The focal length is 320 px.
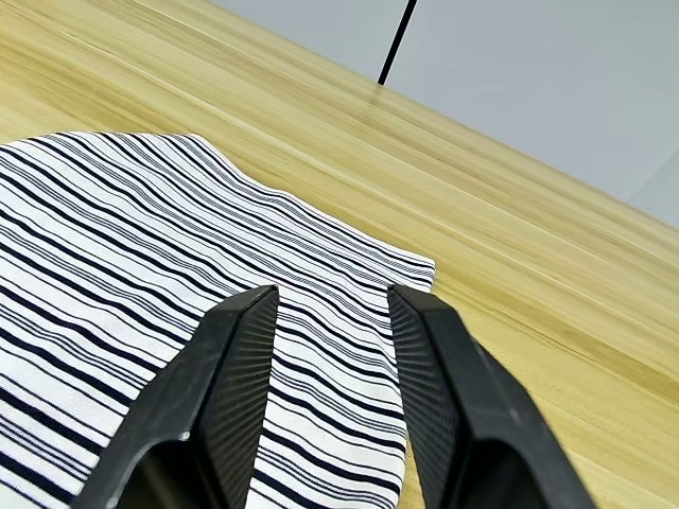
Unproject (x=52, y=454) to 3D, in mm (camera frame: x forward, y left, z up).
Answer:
(120, 109, -69)

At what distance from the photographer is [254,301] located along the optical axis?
0.082m

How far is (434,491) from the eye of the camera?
64mm

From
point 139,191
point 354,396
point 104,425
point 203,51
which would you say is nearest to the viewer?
point 104,425

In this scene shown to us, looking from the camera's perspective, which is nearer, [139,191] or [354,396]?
[354,396]

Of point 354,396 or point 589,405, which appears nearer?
point 354,396

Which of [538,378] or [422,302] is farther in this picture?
[538,378]

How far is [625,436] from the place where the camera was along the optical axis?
22.2 centimetres

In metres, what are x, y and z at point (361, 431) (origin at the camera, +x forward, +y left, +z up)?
(0.164, -0.011, -0.080)

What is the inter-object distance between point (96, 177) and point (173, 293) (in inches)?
4.57

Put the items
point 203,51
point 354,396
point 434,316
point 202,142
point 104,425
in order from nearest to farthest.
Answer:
point 434,316 → point 104,425 → point 354,396 → point 202,142 → point 203,51

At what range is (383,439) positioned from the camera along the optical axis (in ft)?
0.540

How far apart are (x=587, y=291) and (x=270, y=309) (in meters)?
0.400

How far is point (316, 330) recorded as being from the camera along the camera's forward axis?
0.659 ft

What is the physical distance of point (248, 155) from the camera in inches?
12.67

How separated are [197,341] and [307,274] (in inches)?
6.55

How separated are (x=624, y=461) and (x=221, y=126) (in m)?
0.440

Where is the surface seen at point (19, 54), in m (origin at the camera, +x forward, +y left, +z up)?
(0.313, 0.323, 0.222)

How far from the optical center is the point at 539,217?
1.557 ft

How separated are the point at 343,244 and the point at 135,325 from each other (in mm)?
159

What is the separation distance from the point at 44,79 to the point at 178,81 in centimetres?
13.4

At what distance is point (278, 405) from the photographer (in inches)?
6.32

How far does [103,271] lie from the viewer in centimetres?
18.1
